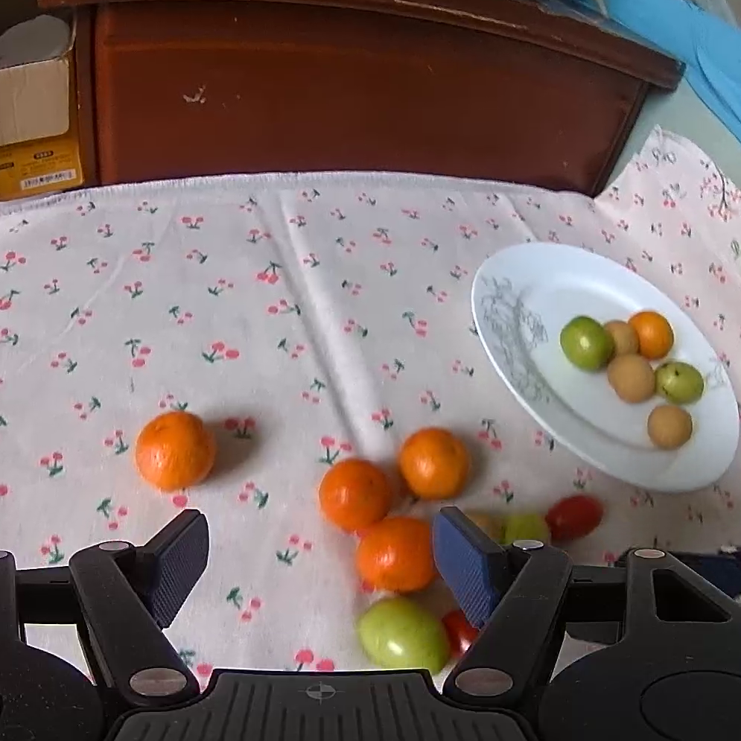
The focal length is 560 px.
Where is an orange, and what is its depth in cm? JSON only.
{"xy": [174, 447], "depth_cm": 20.7}
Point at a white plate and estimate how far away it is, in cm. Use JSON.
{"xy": [530, 289], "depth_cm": 34.4}
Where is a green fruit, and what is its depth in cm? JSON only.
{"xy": [398, 632], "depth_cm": 18.1}
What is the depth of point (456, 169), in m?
0.413
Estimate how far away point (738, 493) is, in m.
0.270
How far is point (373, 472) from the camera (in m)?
0.218
